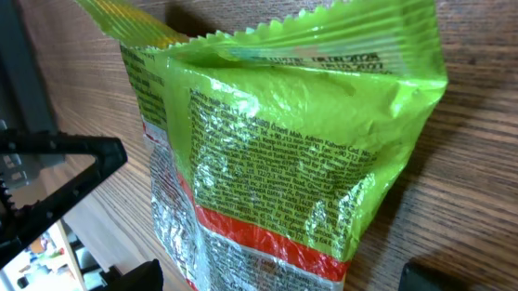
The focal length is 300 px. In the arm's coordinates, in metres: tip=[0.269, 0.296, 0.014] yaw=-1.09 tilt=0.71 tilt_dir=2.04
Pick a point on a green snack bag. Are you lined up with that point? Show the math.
Green snack bag: pixel (287, 105)
Spot straight below the gripper: (293, 266)
Offset right in the image ≈ -0.001 m
Offset up in the image ≈ 0.054 m
Image right, in the arm's axes = (cos(yaw), sin(yaw)) = (cos(-1.09), sin(-1.09)) = (0.462, -0.887)
Image up, in the arm's axes = (-sin(yaw), cos(yaw)) = (0.887, 0.462)
Move = offset right × image right + offset up × image up = -0.001 × (0.462, -0.887) + 0.054 × (0.887, 0.462) = (0.047, 0.026) m
New position = tip + move = (0.269, 0.296) + (0.047, 0.026) = (0.316, 0.322) m
Length of the move = √(0.047² + 0.026²) = 0.054 m
Lined up (within 0.02 m)? 0.054 ≥ 0.02, so no
